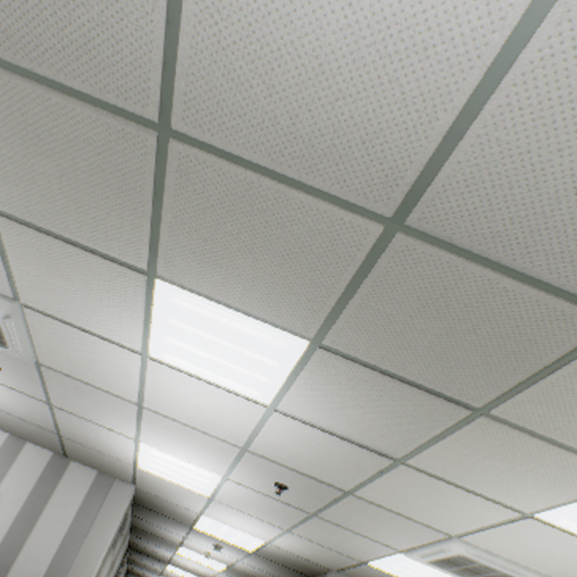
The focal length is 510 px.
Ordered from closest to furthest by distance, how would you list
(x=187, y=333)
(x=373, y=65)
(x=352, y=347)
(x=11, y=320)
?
(x=373, y=65) < (x=352, y=347) < (x=187, y=333) < (x=11, y=320)

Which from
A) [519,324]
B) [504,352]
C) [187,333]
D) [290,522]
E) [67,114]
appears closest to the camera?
[67,114]

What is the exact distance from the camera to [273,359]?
3.13 meters

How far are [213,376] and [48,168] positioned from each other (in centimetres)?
178

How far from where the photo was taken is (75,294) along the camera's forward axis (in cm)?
323

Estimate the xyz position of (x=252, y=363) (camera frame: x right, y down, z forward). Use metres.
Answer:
(-0.24, 0.49, 3.24)

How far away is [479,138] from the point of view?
172 centimetres

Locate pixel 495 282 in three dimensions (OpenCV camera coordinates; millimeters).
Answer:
(842, -18, 2166)

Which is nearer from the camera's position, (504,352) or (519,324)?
(519,324)

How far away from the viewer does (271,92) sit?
5.87 ft

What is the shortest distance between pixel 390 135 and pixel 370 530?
175 inches

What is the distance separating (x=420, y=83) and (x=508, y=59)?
241 mm

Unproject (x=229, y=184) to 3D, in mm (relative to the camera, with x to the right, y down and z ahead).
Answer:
(-259, -437, 2157)

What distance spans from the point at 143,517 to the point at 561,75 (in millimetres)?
8620

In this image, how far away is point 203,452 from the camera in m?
4.82

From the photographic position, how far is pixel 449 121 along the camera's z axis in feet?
5.59

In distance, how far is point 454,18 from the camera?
1478mm

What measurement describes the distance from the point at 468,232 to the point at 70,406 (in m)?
4.39

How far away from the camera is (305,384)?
128 inches

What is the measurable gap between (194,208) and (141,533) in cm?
905

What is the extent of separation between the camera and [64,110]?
6.87 feet

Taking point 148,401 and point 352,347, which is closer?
point 352,347

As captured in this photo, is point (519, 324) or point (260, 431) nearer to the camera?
point (519, 324)
